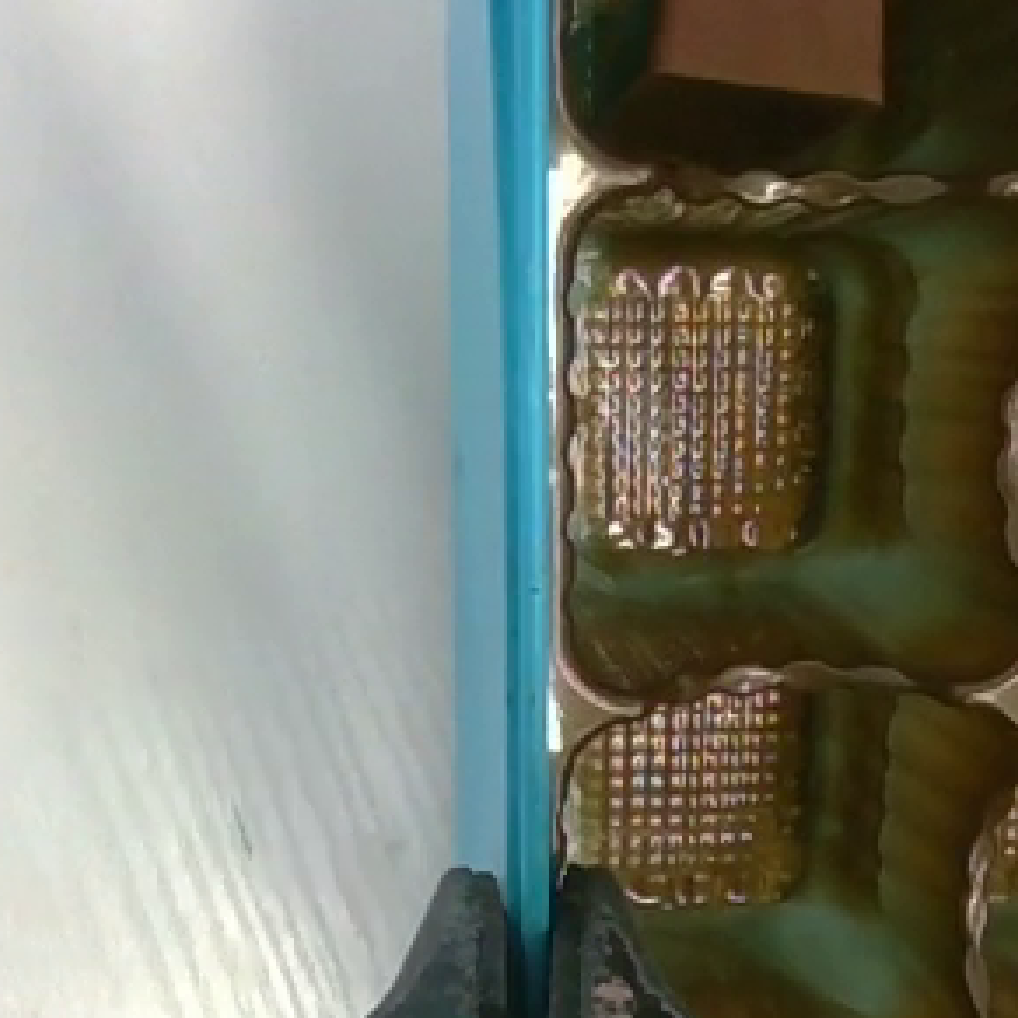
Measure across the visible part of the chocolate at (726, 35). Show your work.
True size ≈ 2.6 cm
Endpoints: (622, 18), (884, 62)
Size in pixels = √((884 − 622)² + (62 − 18)²) = 266 px
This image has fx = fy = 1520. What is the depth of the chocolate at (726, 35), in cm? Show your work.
Distance from the camera = focal length × true size / size in pixels = 1520 × 2.6 / 266 = 14.9 cm
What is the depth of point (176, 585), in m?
0.203
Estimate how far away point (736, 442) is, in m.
0.168
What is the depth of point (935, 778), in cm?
17.3
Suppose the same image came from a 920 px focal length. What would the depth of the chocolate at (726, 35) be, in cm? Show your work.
Distance from the camera = focal length × true size / size in pixels = 920 × 2.6 / 266 = 9.0 cm
